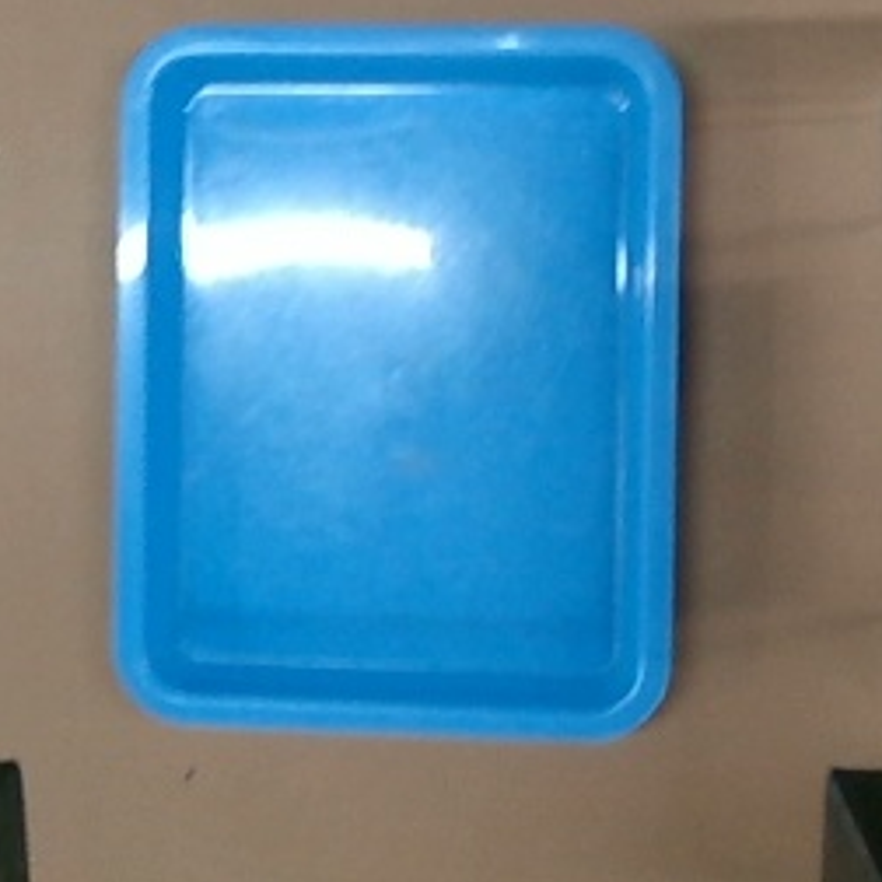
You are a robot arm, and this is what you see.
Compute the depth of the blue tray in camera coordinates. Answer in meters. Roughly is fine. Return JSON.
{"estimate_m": 0.66}
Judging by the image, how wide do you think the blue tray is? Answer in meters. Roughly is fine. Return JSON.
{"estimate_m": 0.26}
